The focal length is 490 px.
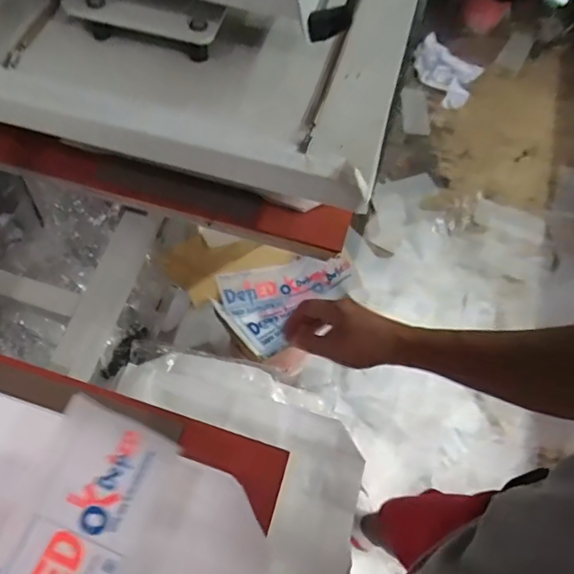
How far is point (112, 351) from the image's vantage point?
1089 millimetres

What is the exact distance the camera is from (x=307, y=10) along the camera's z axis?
56.5 centimetres

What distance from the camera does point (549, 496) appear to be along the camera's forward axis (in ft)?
1.259

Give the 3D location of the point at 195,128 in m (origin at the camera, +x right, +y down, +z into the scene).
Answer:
(-0.105, -0.173, 0.562)

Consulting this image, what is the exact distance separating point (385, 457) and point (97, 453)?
1.179 metres

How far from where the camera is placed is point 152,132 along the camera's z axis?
0.557m

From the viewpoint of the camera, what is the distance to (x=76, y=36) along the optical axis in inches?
24.27

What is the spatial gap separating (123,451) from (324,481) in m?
0.424

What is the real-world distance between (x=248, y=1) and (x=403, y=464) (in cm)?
129.3

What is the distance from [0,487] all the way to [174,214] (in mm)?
426

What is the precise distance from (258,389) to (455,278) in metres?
1.206

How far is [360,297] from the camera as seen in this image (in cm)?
175.8

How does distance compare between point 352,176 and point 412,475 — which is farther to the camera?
point 412,475

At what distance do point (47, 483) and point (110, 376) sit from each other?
66.3cm

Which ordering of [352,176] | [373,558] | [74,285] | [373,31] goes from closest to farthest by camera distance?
[352,176] < [373,31] < [74,285] < [373,558]

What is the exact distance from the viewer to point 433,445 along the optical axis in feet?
4.926

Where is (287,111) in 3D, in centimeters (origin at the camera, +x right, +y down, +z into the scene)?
(-0.4, -21.3, 64.8)

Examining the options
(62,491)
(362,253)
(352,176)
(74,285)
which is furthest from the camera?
(362,253)

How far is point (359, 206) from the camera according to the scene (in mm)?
587

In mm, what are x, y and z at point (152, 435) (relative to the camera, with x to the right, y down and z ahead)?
(-121, 134, 413)

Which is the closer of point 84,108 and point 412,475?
point 84,108

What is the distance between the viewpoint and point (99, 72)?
59.5 centimetres
